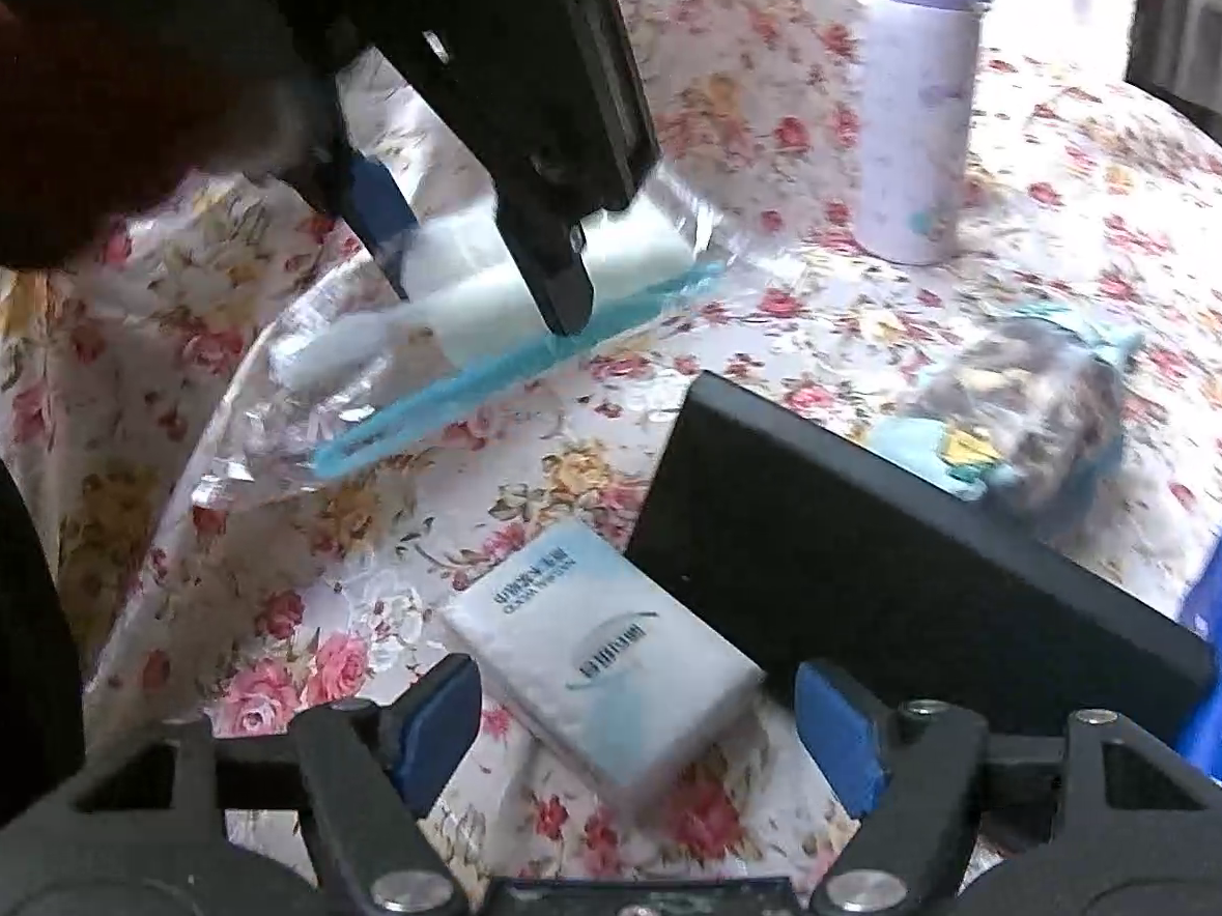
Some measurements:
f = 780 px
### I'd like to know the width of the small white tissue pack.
5.0 centimetres

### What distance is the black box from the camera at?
18.8 centimetres

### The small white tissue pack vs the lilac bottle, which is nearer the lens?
the small white tissue pack

